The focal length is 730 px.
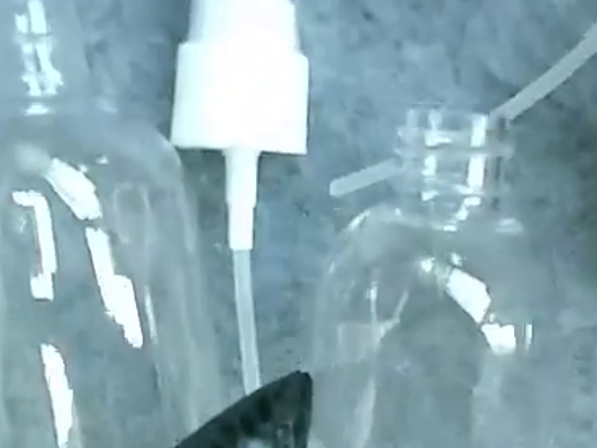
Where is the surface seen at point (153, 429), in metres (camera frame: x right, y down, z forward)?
(-0.029, 0.042, 0.151)

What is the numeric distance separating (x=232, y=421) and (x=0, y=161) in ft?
0.234

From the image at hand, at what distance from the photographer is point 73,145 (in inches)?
5.65

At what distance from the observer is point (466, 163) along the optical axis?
0.135 m

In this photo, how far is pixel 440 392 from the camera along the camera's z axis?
0.140 m

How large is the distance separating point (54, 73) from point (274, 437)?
0.079 m

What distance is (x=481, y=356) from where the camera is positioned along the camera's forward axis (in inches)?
5.48

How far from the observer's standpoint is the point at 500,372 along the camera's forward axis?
0.458 feet

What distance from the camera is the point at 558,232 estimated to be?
0.442ft

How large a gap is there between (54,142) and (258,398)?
2.55 inches

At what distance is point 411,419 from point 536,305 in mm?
33

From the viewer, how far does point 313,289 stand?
0.142m

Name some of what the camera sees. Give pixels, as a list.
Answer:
- uncapped clear plastic bottle (425,276)

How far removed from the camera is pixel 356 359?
0.142 metres

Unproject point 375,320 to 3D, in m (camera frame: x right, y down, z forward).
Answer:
(0.015, 0.019, 0.141)
